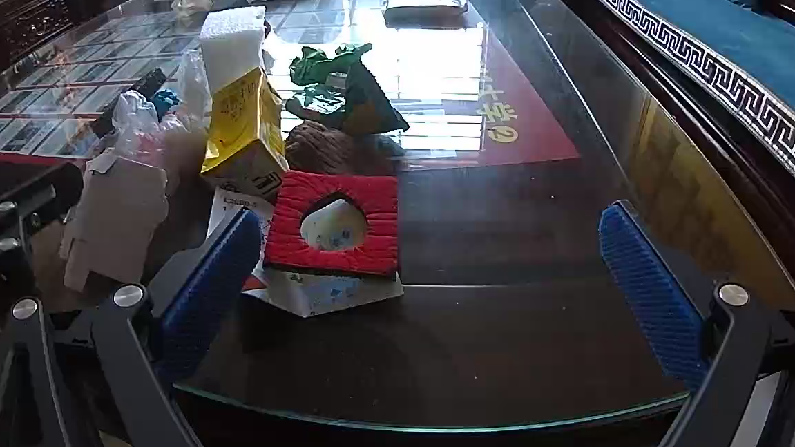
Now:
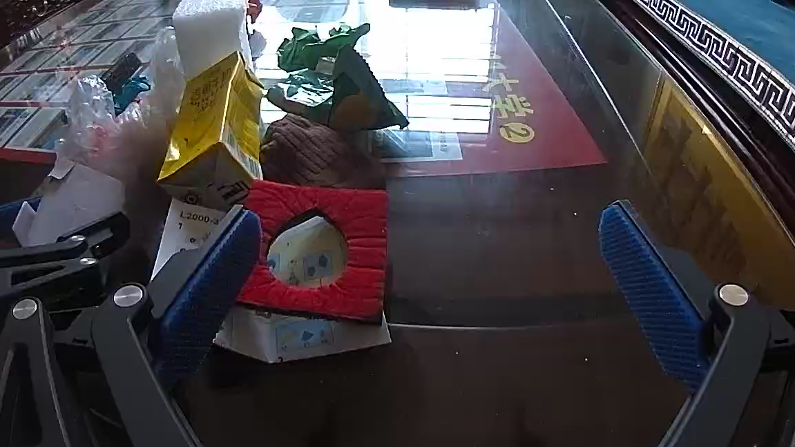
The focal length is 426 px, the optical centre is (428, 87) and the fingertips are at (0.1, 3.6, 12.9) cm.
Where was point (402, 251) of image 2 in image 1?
[410, 226]
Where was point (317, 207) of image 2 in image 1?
[340, 190]
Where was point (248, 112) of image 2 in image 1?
[272, 118]
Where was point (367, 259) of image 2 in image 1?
[383, 229]
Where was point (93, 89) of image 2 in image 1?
[137, 101]
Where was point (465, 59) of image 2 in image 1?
[460, 78]
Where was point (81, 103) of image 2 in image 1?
[127, 114]
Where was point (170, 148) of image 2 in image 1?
[208, 148]
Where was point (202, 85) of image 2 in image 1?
[228, 96]
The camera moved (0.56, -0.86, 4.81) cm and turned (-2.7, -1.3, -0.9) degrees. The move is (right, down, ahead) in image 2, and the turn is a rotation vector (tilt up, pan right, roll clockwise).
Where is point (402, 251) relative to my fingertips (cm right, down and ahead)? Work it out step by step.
Same point in image 1: (410, 226)
Lens distortion: small
Without the rotation = (410, 226) rotated by (2.7, 1.3, 0.9) degrees = (418, 204)
Parallax in y = 204 - 251 = -47 px
Pixels from centre = 204 - 87 = 117 px
Depth = (focal length · move down - pixels from centre · move ahead) / parallax = (426 · (-0.86) - 117 · 4.81) / (-47) = (-366.36 - 562.77) / (-47) = -929.13 / (-47) = 19.8 cm
Right of the camera ≈ -1.3 cm
Down from the camera ≈ 8.0 cm
Offset = (right, down, depth) - fingertips = (-1.3, 8.0, 19.8) - (0.1, 3.6, 12.9) = (-1.4, 4.4, 6.9) cm
Is that point where the fingertips would close? no
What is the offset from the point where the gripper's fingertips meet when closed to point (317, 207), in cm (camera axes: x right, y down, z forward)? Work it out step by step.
Same point in image 1: (340, 190)
Lens distortion: small
Without the rotation = (340, 190) rotated by (2.7, 1.3, 0.9) degrees = (349, 167)
Parallax in y = 167 - 207 = -40 px
Pixels from centre = 167 - 87 = 80 px
Depth = (focal length · move down - pixels from centre · move ahead) / parallax = (426 · (-0.86) - 80 · 4.81) / (-40) = (-366.36 - 384.8) / (-40) = -751.16 / (-40) = 18.8 cm
Right of the camera ≈ -5.2 cm
Down from the camera ≈ 5.6 cm
Offset = (right, down, depth) - fingertips = (-5.2, 5.6, 18.8) - (0.1, 3.6, 12.9) = (-5.3, 2.0, 5.9) cm
Is that point where the fingertips would close? no
